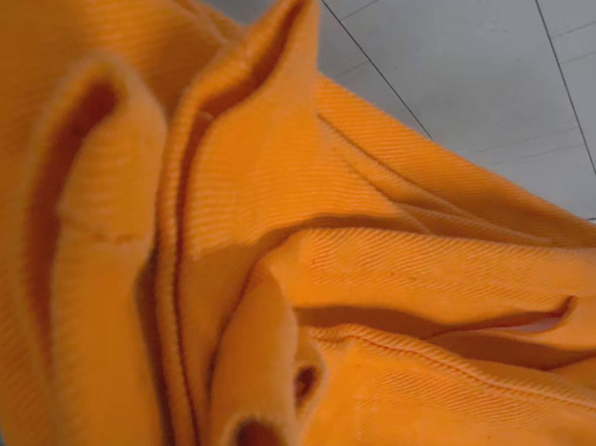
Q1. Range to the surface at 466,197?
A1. Approximately 8.2 in

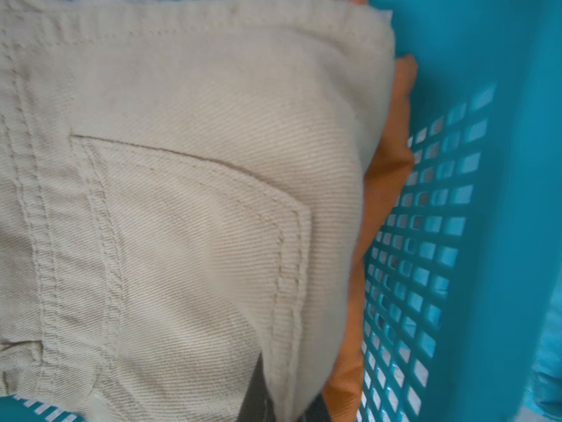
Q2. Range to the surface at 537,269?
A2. Approximately 2.5 in

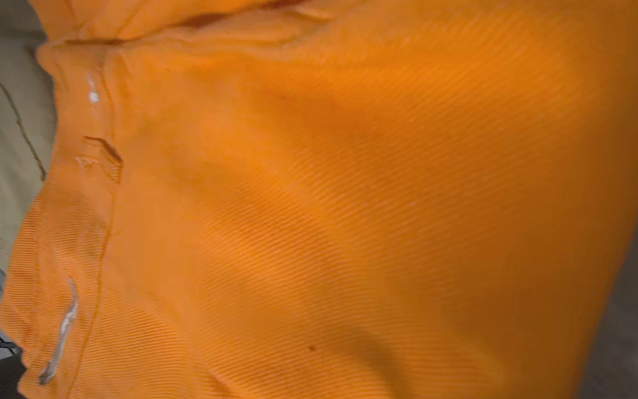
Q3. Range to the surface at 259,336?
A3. Approximately 5.3 in

